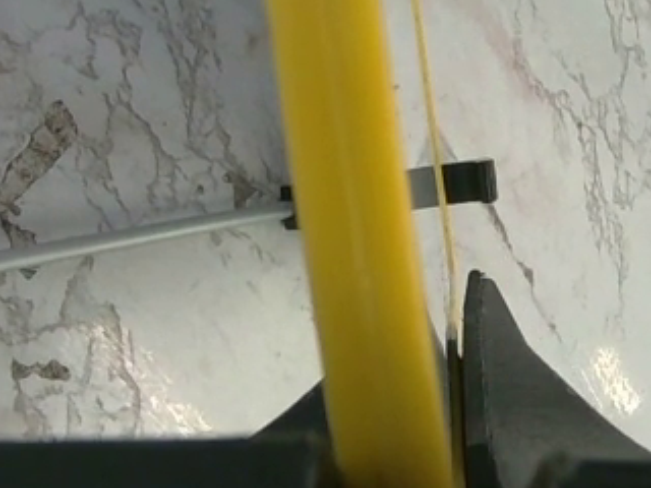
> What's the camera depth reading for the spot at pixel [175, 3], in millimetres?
218 millimeters
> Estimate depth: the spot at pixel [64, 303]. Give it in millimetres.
200 millimeters
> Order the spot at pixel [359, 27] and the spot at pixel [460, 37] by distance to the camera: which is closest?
The spot at pixel [359, 27]
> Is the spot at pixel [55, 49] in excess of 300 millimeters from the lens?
Nope
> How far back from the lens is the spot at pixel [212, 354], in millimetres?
223 millimeters
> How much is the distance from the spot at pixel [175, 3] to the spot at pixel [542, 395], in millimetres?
166 millimeters
